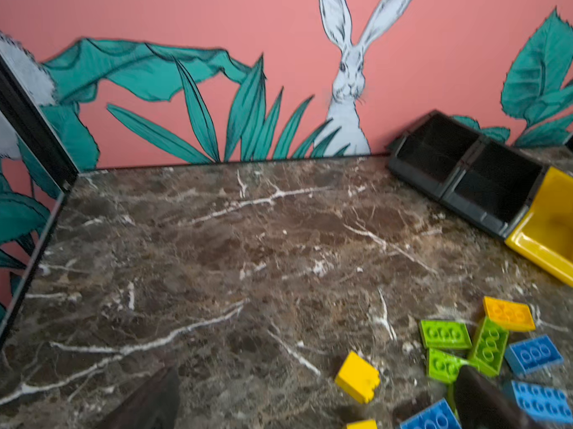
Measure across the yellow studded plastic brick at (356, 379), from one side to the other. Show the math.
Physical span ≈ 3.9 cm
Edges: (347, 392), (369, 364)
Span in the image = √((369 − 347)² + (392 − 364)²) = 36 px
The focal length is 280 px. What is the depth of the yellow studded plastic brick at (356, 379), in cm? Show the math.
Depth = focal length × physical span / span in the image = 280 × 3.9 / 36 = 30.3 cm
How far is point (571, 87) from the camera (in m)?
0.655
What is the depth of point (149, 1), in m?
0.392
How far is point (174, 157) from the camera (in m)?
0.567
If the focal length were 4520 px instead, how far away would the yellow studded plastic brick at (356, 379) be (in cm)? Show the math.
Depth = focal length × physical span / span in the image = 4520 × 3.9 / 36 = 489.7 cm
